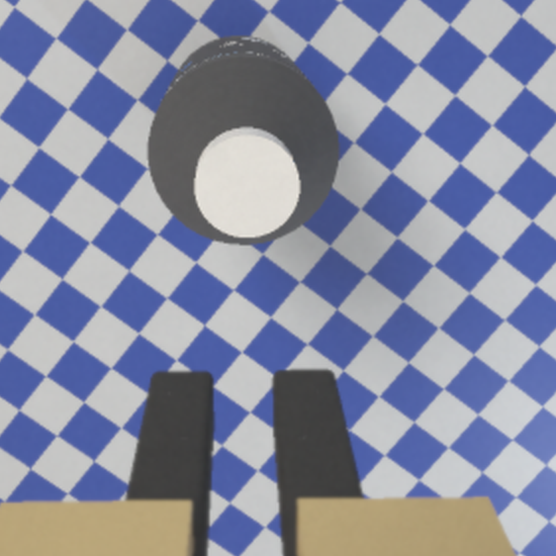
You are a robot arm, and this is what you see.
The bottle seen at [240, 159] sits 9.7 inches from the camera.
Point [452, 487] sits 18.8 inches from the camera.
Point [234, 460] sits 18.3 inches from the camera.
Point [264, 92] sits 10.8 inches from the camera.
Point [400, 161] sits 16.5 inches from the camera.
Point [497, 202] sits 16.9 inches from the camera.
